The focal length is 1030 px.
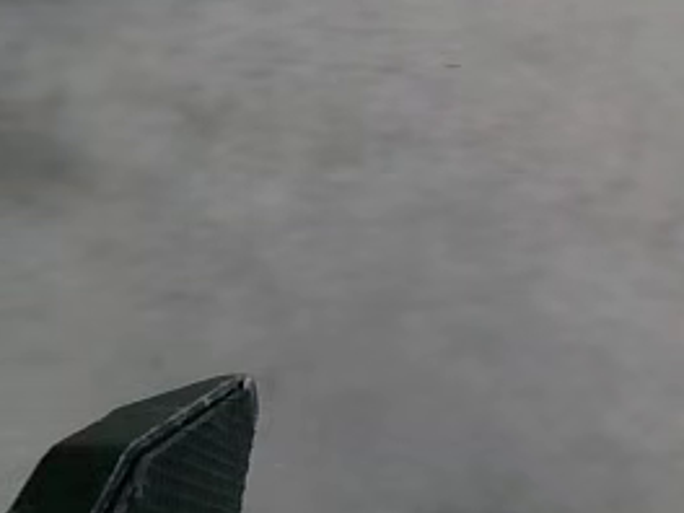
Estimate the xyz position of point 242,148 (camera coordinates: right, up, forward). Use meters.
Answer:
(-0.017, 0.019, 0.187)

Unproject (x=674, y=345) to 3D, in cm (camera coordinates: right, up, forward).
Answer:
(5.2, -1.4, 15.5)

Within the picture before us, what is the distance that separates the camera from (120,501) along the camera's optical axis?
7.3cm

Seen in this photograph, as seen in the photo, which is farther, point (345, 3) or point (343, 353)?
point (345, 3)

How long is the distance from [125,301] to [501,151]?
0.226 ft

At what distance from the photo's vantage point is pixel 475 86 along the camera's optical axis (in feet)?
0.632

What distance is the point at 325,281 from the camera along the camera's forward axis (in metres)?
0.168

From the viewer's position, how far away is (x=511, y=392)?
6.00 inches

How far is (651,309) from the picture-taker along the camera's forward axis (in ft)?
0.523

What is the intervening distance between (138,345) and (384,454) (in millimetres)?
42

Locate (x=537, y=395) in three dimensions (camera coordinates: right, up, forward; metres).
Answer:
(0.030, -0.021, 0.152)

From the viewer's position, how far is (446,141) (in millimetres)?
185

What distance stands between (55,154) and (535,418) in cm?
9.8

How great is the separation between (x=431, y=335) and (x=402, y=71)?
60 millimetres

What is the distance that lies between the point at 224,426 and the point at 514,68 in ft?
0.395

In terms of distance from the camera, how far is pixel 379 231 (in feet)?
0.568

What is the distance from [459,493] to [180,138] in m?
0.085

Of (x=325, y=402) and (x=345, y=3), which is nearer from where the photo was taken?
(x=325, y=402)

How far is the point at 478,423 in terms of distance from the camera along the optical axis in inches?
5.89

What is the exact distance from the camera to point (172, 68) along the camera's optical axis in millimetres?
202
